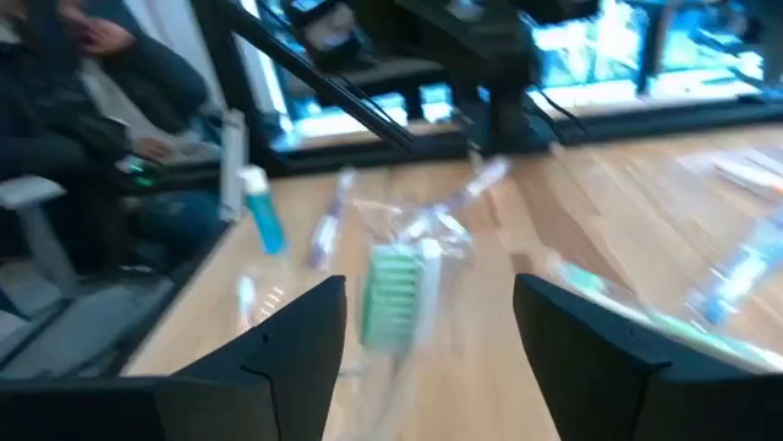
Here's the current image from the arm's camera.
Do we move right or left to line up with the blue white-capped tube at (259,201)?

Left

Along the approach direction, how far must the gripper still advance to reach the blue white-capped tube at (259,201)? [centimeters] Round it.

Roughly 28 centimeters

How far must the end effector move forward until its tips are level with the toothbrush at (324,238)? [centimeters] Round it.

Roughly 30 centimeters

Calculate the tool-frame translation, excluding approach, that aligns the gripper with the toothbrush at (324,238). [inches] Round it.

Left: 4 inches / down: 5 inches

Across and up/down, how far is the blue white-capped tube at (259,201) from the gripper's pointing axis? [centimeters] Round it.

Left: 15 centimeters / down: 7 centimeters

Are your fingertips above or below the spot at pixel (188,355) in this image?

Above

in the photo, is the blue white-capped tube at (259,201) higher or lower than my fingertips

Higher

